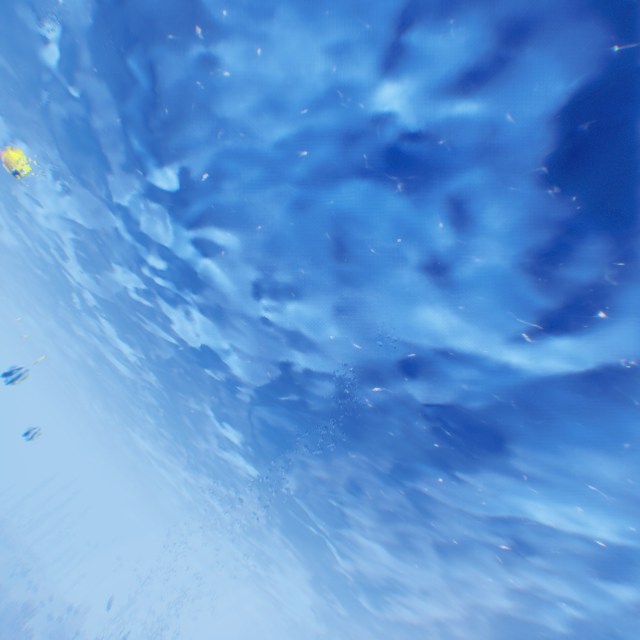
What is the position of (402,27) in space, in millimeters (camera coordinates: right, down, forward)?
(1388, -4920, 5383)

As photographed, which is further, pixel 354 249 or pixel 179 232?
pixel 179 232

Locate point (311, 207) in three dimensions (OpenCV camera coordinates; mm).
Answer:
(-214, -2829, 8047)

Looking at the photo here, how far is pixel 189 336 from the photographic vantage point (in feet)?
49.6

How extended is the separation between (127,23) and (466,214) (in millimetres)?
10058

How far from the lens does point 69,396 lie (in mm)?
42656

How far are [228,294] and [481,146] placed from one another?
9000 mm

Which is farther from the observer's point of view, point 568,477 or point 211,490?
point 211,490

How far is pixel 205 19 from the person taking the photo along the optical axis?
7.21 m

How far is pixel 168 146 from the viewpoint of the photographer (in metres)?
9.80

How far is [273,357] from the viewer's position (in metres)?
12.1

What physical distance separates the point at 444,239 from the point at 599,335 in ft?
11.0

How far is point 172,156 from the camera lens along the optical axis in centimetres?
991

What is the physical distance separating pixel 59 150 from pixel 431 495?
1993 centimetres

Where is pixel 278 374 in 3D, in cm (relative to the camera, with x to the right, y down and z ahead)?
(-162, 213, 1249)

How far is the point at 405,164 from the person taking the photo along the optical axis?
20.9 feet

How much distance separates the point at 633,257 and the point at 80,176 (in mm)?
18112

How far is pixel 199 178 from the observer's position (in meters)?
9.73

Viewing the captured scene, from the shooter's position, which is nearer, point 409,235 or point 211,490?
point 409,235

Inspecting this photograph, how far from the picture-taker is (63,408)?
51625 millimetres

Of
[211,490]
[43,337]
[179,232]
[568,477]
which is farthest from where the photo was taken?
[43,337]

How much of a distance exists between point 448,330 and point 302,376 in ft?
19.0

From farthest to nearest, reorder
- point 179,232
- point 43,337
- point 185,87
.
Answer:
point 43,337 → point 179,232 → point 185,87
